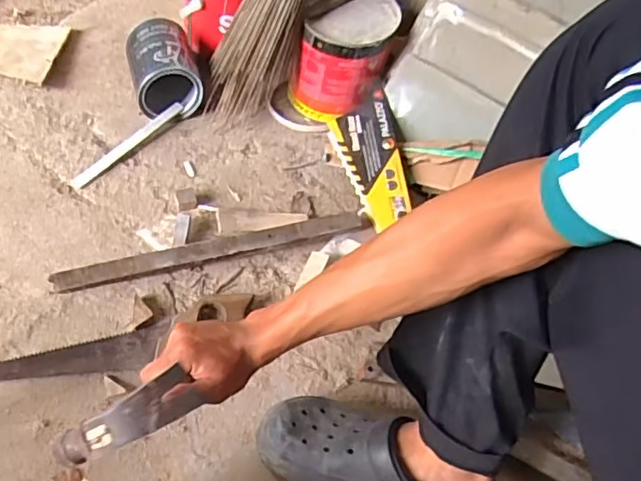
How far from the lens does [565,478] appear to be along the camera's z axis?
731 millimetres

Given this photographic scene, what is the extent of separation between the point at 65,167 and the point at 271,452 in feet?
1.833

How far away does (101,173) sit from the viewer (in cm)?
85.8

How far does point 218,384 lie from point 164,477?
0.231m

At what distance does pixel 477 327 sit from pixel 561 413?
1.081 ft

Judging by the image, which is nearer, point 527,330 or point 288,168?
point 527,330

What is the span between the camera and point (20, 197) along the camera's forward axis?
0.795 meters

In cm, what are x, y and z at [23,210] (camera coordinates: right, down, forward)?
(-44.9, -4.8, 78.5)

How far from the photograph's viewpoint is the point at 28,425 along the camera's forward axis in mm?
612

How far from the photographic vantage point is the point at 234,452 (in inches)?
26.08

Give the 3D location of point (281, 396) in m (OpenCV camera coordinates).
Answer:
(-0.054, 0.207, 0.727)

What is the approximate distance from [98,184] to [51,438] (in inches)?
15.95

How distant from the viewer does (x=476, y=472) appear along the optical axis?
1.941 feet

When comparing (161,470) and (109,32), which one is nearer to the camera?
(161,470)

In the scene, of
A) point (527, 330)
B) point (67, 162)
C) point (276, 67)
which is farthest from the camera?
point (276, 67)

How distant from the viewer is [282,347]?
0.505 metres

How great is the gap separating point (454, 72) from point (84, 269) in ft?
2.136

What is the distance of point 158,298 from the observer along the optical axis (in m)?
0.758

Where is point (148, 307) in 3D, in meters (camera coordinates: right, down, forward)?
(-0.241, 0.093, 0.745)

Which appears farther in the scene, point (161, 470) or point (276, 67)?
point (276, 67)

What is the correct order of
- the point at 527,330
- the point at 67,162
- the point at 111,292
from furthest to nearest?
the point at 67,162 > the point at 111,292 > the point at 527,330

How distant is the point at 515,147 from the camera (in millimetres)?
538

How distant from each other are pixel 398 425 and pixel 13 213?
0.617 metres
